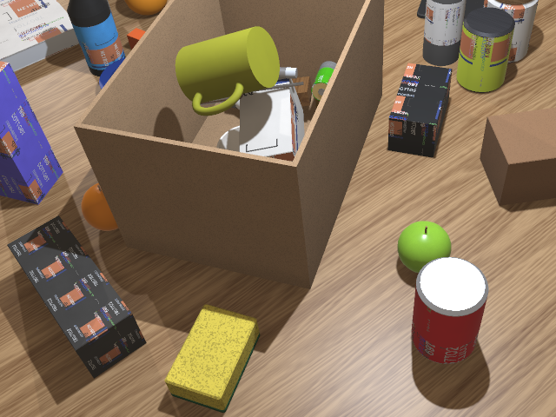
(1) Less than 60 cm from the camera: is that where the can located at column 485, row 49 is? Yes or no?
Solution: No
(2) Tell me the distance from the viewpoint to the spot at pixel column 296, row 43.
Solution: About 103.9 cm
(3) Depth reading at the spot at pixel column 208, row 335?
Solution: About 77.2 cm
